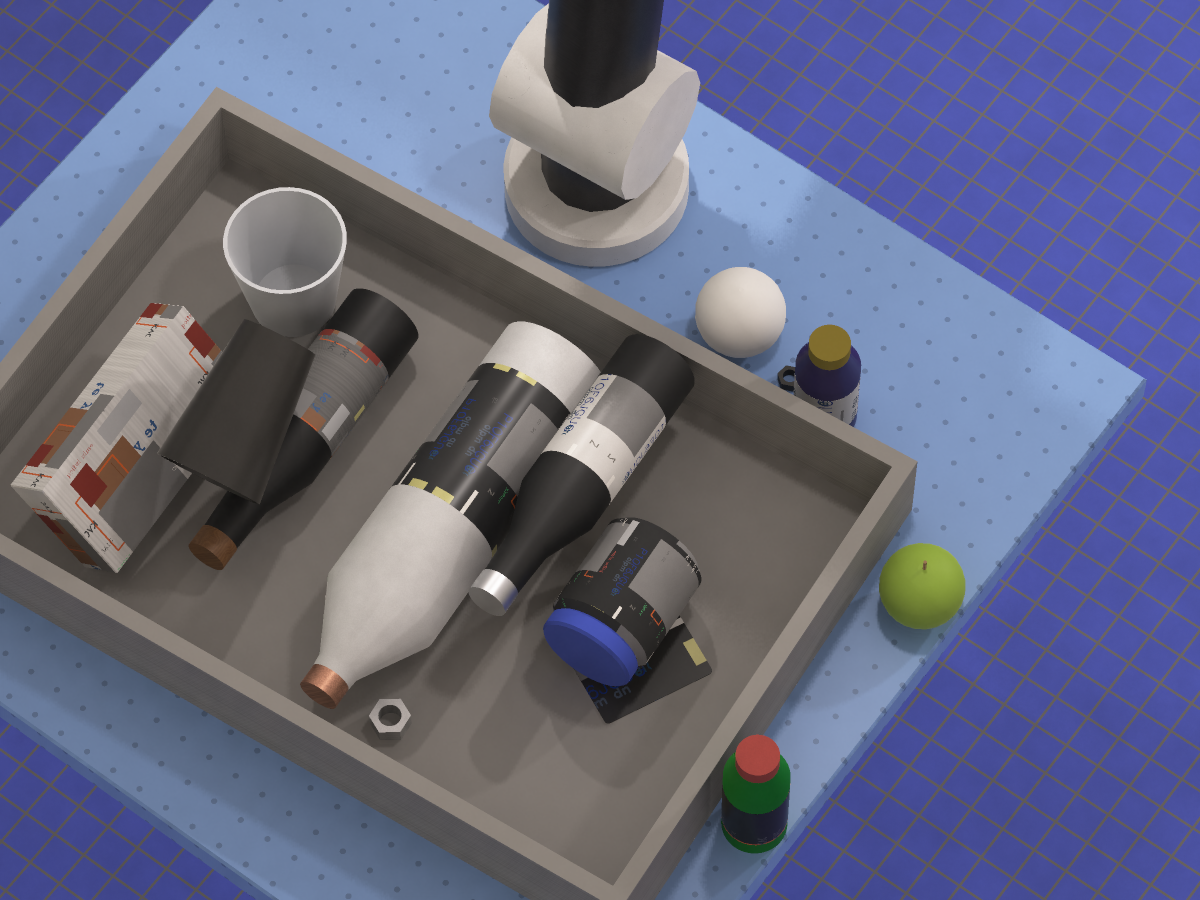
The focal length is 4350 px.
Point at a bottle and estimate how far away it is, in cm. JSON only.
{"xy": [446, 509], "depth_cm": 304.2}
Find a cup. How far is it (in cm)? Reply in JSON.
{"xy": [287, 258], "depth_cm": 322.6}
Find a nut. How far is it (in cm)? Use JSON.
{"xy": [390, 708], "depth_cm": 305.8}
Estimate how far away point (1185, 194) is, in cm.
399.2
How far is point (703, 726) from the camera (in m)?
3.057
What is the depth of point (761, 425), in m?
3.135
